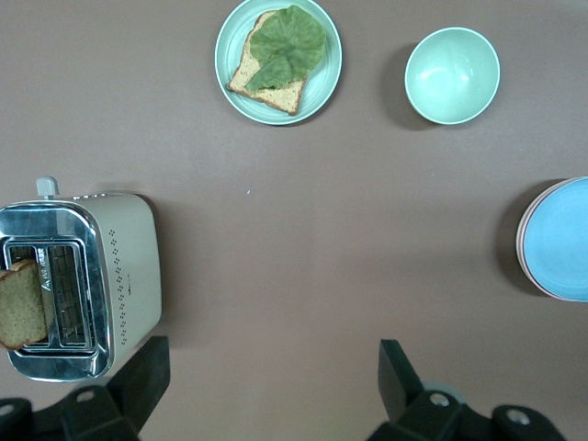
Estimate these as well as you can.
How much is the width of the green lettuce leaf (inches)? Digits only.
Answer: 4.0
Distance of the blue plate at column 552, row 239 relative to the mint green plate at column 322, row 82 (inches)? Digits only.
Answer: 17.8
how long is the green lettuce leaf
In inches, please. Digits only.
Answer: 5.8
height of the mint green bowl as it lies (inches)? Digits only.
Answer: 1.7
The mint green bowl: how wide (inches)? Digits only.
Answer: 5.3
